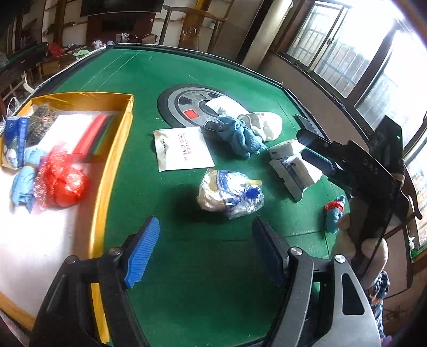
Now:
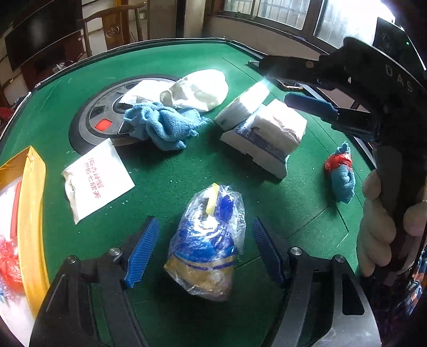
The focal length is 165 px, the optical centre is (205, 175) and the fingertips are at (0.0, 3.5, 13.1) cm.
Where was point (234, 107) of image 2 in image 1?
[285, 146]
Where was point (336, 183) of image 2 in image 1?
[329, 218]
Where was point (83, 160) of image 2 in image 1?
[177, 131]
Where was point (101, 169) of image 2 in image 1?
[191, 144]
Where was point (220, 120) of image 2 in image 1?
[273, 151]
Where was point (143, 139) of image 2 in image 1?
[224, 140]
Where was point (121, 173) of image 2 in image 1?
[205, 154]
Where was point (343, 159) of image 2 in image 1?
[338, 204]
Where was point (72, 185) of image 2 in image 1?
[164, 143]
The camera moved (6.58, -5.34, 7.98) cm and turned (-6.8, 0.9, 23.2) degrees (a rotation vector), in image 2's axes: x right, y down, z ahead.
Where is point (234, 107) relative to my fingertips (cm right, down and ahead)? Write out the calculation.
Same point in image 1: (285, 146)
Lens distortion: too large to triangulate
Depth by eye ~ 16.8 cm
Right of the camera ~ 3.2 cm
Down from the camera ~ -7.5 cm
Offset = (right, down, depth) - fingertips = (3.2, -7.5, 16.8) - (0.0, 3.5, 13.1) = (3.2, -11.0, 3.7) cm
Would closing now pinch that exact spot? no
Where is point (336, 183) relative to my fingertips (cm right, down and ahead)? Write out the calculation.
Same point in image 1: (329, 218)
Lens distortion: too large to triangulate
Depth by eye ~ 15.8 cm
Right of the camera ~ 16.4 cm
Down from the camera ~ 1.0 cm
Offset = (right, down, depth) - fingertips = (16.4, 1.0, 15.8) - (0.0, 3.5, 13.1) = (16.4, -2.5, 2.7) cm
Would closing now pinch that exact spot? no
